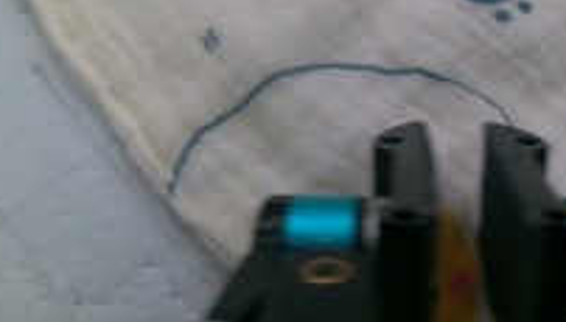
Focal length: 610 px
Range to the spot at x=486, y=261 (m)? It's about 0.089m away.
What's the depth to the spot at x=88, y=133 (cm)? About 12.4cm from the camera.
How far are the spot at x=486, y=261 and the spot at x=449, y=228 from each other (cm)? Around 0.9cm.
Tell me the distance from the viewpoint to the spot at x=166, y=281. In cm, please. Roughly 11.1cm from the viewpoint.
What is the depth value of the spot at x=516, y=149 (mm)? Looks like 86mm.
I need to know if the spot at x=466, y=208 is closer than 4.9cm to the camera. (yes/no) no
